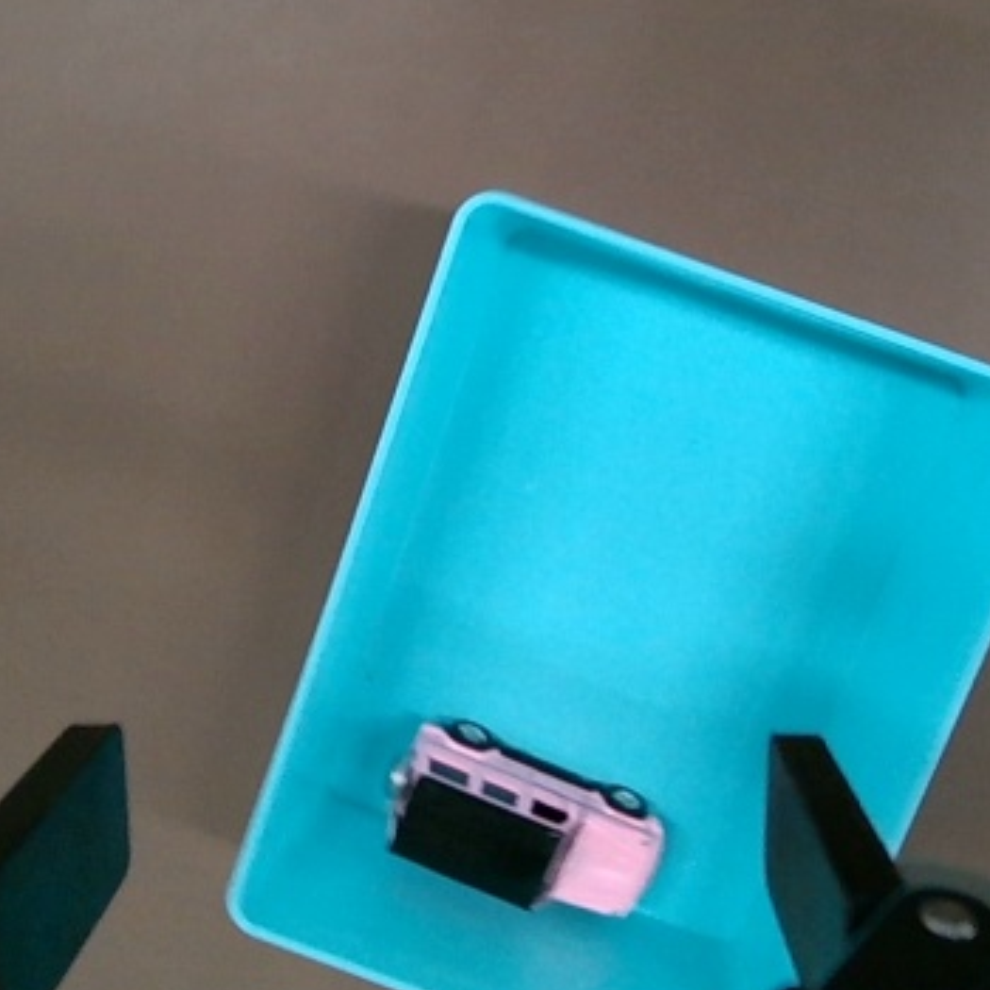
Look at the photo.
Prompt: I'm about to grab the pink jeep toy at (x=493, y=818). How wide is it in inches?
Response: 2 inches

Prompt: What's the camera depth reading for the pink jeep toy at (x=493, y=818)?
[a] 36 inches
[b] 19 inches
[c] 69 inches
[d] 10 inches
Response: b

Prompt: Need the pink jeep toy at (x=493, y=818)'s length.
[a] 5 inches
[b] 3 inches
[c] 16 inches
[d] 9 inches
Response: a

